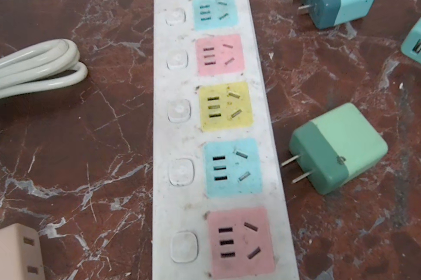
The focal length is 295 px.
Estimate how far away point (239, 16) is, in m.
0.229
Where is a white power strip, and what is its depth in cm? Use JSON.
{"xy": [214, 170], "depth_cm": 18.1}
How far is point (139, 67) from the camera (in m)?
0.258
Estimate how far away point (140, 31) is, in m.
0.276
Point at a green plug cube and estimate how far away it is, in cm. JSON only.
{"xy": [338, 149], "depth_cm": 18.3}
